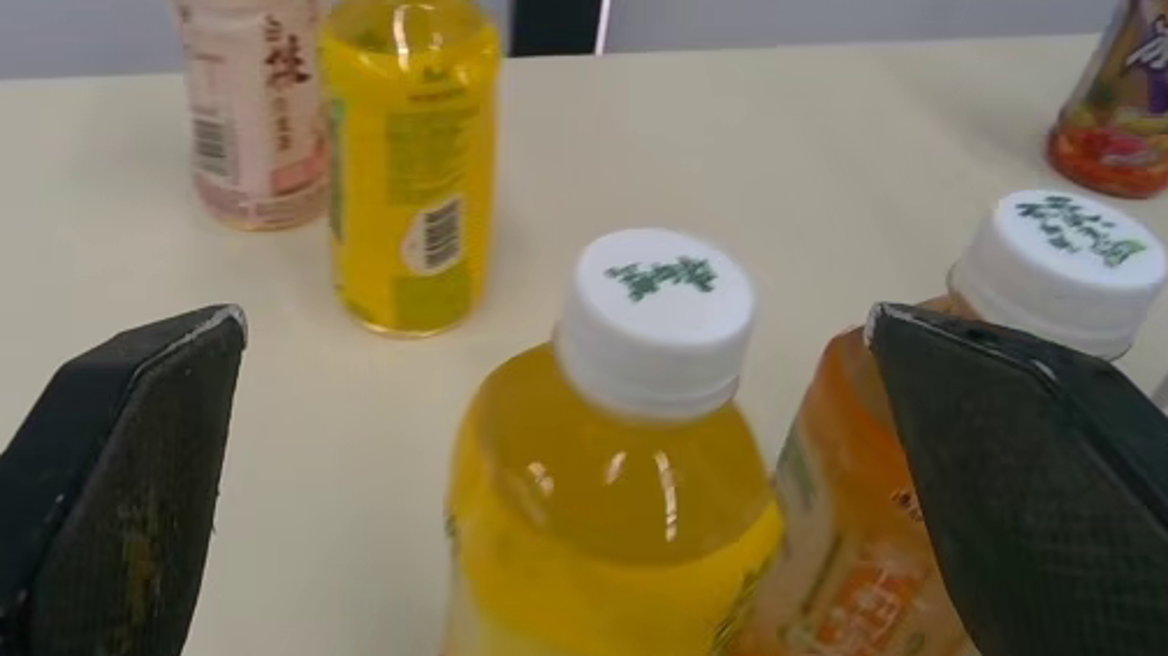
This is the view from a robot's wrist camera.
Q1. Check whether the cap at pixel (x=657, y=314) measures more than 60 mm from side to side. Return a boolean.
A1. false

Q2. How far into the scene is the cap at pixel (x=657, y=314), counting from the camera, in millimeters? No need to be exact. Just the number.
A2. 140

